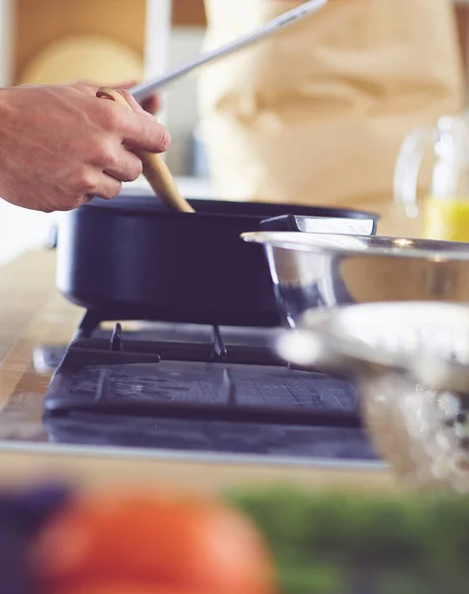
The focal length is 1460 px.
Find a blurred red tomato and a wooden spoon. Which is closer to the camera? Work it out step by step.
Blurred red tomato: at (155, 544), depth ≈ 56.3 cm
Wooden spoon: at (154, 166), depth ≈ 106.4 cm
Depths: 56.3 < 106.4
Closer: blurred red tomato
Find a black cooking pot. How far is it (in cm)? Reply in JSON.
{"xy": [181, 257], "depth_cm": 101.7}
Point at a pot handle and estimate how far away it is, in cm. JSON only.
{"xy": [320, 225], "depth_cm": 98.3}
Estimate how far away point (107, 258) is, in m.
1.04
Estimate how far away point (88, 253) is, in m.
1.05
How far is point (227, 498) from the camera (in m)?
0.60
